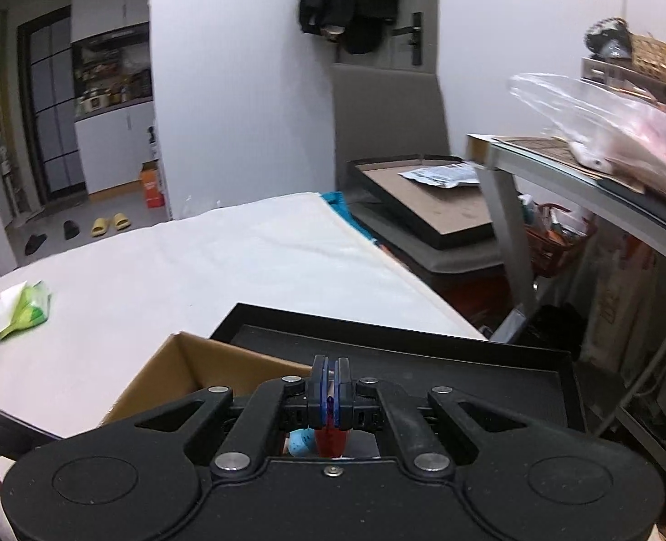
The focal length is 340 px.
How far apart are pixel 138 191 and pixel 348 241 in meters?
2.411

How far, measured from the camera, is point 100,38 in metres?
1.766

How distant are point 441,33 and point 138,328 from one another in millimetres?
1136

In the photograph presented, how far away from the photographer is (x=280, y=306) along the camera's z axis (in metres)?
0.454

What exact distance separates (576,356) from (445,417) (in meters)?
0.733

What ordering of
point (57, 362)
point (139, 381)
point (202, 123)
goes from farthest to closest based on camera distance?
point (202, 123), point (57, 362), point (139, 381)

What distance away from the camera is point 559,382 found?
30.9 cm

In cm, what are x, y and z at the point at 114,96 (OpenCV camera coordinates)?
(-184.7, -149.8, 216.2)

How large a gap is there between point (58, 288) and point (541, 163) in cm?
79.6

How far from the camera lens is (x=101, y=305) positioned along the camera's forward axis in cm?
45.7

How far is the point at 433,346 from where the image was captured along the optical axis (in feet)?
1.162

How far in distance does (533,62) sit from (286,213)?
2.383 ft

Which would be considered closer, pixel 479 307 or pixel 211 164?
pixel 479 307

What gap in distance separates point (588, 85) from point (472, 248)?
16.52 inches

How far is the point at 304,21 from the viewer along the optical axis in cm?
113.7

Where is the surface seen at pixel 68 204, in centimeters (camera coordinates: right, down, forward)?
(-237.3, -60.9, 231.8)

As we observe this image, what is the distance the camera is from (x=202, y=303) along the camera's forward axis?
46.1 centimetres

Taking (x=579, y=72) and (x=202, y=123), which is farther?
(x=202, y=123)

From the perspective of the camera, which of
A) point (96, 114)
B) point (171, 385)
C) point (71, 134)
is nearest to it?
point (171, 385)

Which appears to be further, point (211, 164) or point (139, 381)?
point (211, 164)

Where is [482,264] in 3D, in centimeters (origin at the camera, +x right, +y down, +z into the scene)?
(28.8, -1.4, 60.9)

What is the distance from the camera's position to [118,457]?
0.159 ft

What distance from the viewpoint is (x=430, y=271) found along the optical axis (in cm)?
56.6
